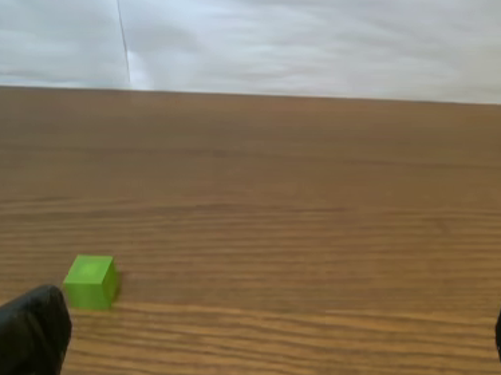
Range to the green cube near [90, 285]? 29.5 cm
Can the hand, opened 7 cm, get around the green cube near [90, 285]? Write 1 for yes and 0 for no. 1
